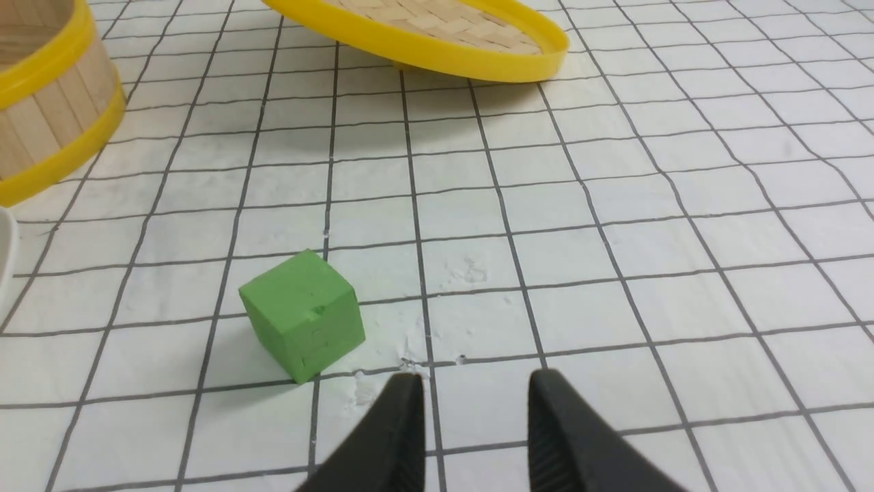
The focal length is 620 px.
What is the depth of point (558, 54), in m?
0.397
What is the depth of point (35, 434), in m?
0.243
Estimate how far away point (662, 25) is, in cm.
49.8
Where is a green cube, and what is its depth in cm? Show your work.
Position in the image: (298, 298)
Edge pixels: (274, 267), (337, 360)
Size in pixels = √((337 − 274)² + (360 − 267)²) = 112 px
True size ≈ 4.6 cm
Depth = focal length × true size / size in pixels = 620 × 4.6 / 112 = 25.5 cm
